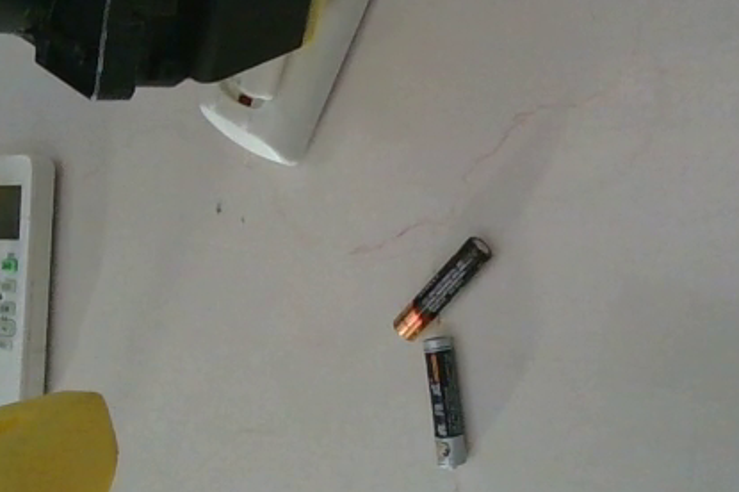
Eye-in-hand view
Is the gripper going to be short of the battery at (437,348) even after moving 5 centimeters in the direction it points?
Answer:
yes
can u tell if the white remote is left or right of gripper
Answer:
To bring the tool in line with the white remote, nudge it left.
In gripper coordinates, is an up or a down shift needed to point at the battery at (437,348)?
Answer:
To aim directly at the battery at (437,348), the end effector must shift, in its own frame, down.
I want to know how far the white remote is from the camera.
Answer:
Measured from the camera, the white remote is 33.4 centimeters away.
